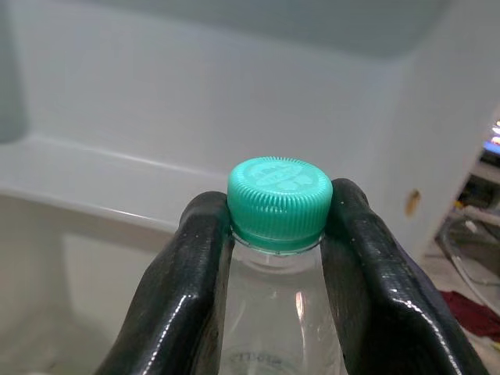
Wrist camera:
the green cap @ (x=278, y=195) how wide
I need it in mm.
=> Around 28 millimeters across.
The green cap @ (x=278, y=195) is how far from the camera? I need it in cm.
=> Somewhere near 8.0 centimeters.
